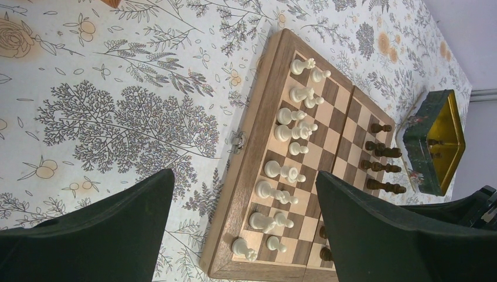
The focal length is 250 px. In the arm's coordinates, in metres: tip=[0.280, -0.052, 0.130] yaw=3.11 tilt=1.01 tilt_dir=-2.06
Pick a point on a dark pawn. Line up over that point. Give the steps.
Dark pawn: pixel (377, 127)
Going straight down, the gripper lands at: (176, 161)
Error right in the image ≈ 0.313 m
Error up in the image ≈ 0.042 m
Image right, in the arm's axes = (cos(yaw), sin(yaw)) = (cos(3.11), sin(3.11)) = (-1.000, 0.032)
Image up, in the arm's axes = (-sin(yaw), cos(yaw)) = (-0.032, -1.000)
Move = error right × image right + error up × image up = 0.313 × (-1.000, 0.032) + 0.042 × (-0.032, -1.000) = (-0.314, -0.032) m
Target = tip + move = (0.280, -0.052) + (-0.314, -0.032) = (-0.034, -0.084) m
Length of the move = √((-0.314)² + (-0.032)²) = 0.316 m
Lined up to begin with (within 0.02 m)? 0.316 ≥ 0.02, so no
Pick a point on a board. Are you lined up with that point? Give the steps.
Board: pixel (333, 155)
Going straight down, the gripper lands at: (176, 161)
Error right in the image ≈ 0.214 m
Error up in the image ≈ 0.000 m
Image right, in the arm's axes = (cos(yaw), sin(yaw)) = (cos(3.11), sin(3.11)) = (-1.000, 0.032)
Image up, in the arm's axes = (-sin(yaw), cos(yaw)) = (-0.032, -1.000)
Move = error right × image right + error up × image up = 0.214 × (-1.000, 0.032) + 0.000 × (-0.032, -1.000) = (-0.214, 0.007) m
Target = tip + move = (0.280, -0.052) + (-0.214, 0.007) = (0.066, -0.045) m
Length of the move = √((-0.214)² + 0.007²) = 0.214 m
Lined up (within 0.02 m)? 0.214 ≥ 0.02, so no
